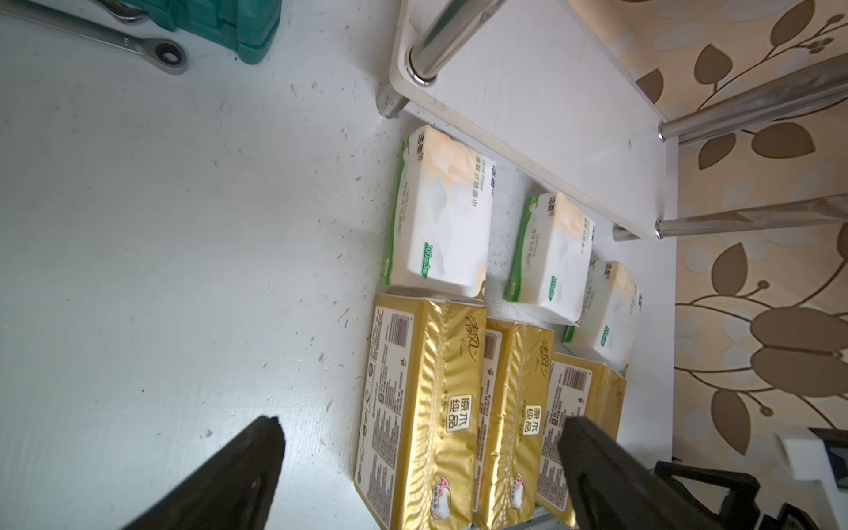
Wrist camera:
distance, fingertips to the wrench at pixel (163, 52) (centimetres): 28
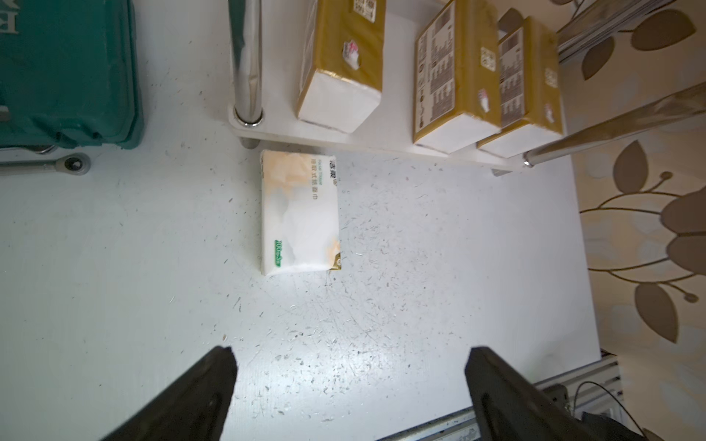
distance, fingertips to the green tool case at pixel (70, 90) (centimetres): 31
